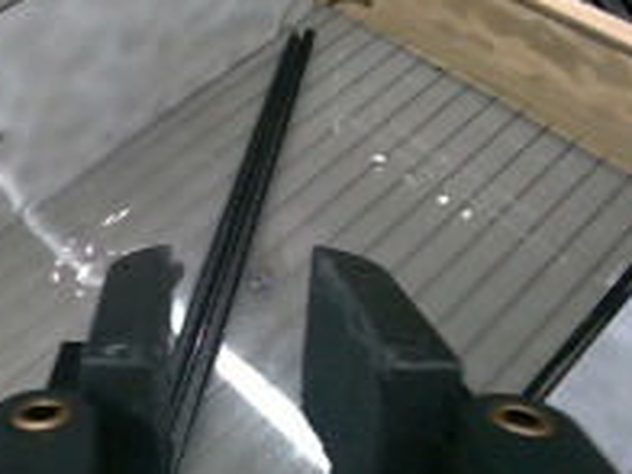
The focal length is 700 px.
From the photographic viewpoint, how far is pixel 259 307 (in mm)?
211

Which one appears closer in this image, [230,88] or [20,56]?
[20,56]

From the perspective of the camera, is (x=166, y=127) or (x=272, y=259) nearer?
(x=272, y=259)

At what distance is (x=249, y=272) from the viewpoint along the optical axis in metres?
0.22

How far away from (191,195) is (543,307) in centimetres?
11.2

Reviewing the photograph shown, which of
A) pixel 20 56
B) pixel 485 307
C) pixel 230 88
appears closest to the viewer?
pixel 20 56

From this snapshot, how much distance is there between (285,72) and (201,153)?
0.157 ft

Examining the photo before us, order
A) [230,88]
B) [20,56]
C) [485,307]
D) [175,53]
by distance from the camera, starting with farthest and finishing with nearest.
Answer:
1. [230,88]
2. [175,53]
3. [485,307]
4. [20,56]

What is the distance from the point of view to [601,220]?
0.789 feet

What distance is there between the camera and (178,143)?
244 millimetres

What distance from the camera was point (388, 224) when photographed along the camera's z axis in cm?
23.3

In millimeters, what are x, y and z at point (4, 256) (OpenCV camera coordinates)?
(-100, 6, 212)

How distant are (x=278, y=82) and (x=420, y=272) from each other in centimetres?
9.0

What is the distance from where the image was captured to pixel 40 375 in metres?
0.19

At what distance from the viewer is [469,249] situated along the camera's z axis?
230mm

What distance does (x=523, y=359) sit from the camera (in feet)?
0.69

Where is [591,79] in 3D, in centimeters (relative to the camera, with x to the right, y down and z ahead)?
(8.8, -5.2, 25.5)

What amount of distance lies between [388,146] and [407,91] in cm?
2.8

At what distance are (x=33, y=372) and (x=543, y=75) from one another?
198 mm

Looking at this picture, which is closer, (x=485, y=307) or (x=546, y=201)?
(x=485, y=307)

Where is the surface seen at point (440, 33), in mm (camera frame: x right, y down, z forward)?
(44, -76, 279)

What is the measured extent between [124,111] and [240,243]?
0.06 m

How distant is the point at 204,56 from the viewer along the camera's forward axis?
252mm
